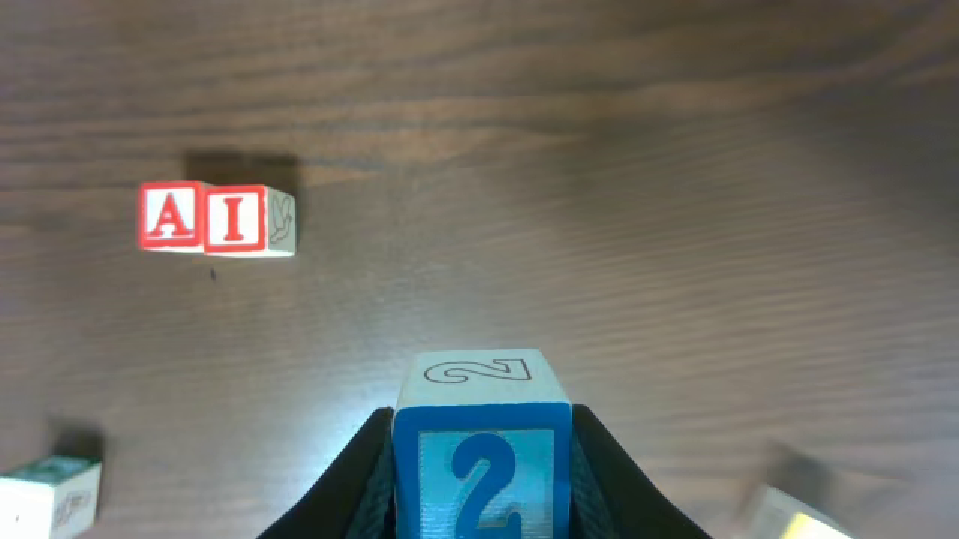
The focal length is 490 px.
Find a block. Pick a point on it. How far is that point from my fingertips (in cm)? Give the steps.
Where the fingertips would meet: pixel (473, 446), depth ~ 9.5 cm
Block: pixel (484, 410), depth ~ 7.8 cm
Ahead = object depth - fingertip depth = 7.8 - 9.5 = -1.7 cm
Right of the fingertips ~ 0.2 cm
Down from the fingertips ~ -1.2 cm
Distance = sqrt(ahead**2 + right**2 + down**2) = sqrt((-1.7)**2 + 0.2**2 + (-1.2)**2) = 2.1 cm
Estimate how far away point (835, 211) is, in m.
0.224
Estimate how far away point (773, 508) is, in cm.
21.0
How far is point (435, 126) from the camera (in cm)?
23.7
